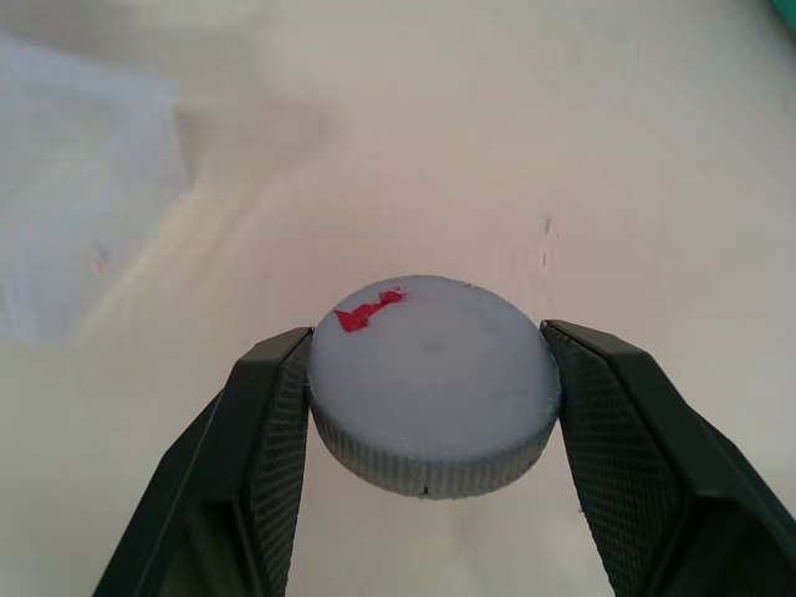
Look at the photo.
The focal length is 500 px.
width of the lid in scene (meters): 0.045
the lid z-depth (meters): 0.087
